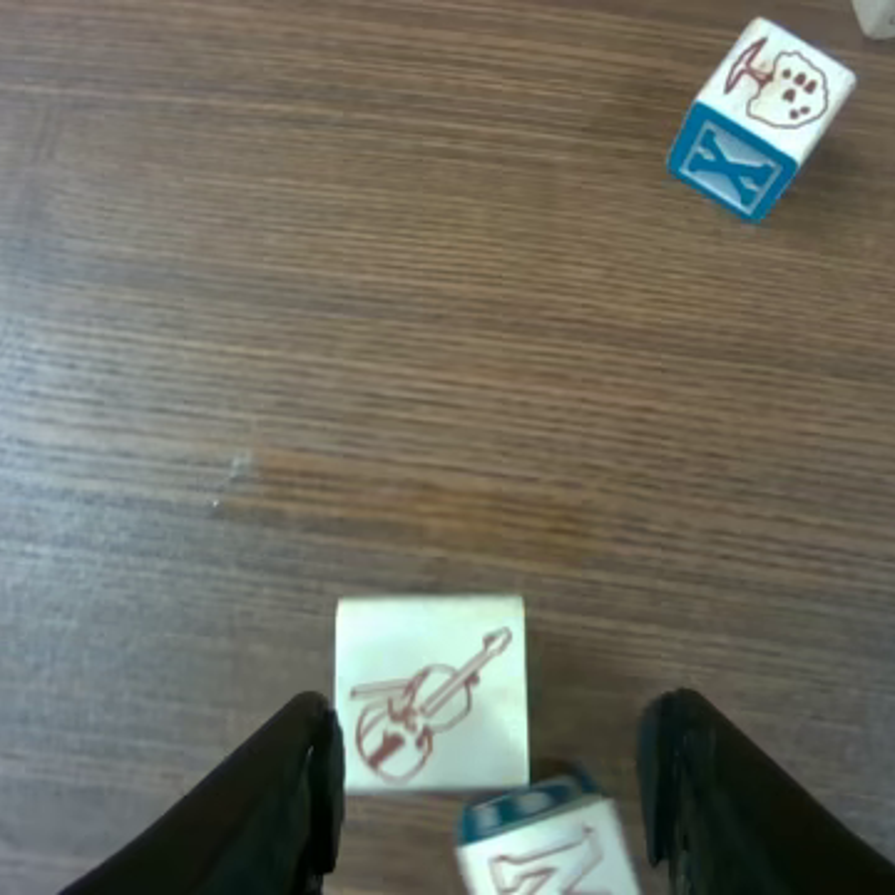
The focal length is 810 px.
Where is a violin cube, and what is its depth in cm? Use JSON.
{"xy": [433, 694], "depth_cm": 12.5}
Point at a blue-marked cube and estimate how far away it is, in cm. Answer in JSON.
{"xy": [769, 100], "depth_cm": 19.0}
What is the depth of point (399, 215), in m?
0.211
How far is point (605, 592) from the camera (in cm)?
19.1
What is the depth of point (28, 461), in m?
0.191
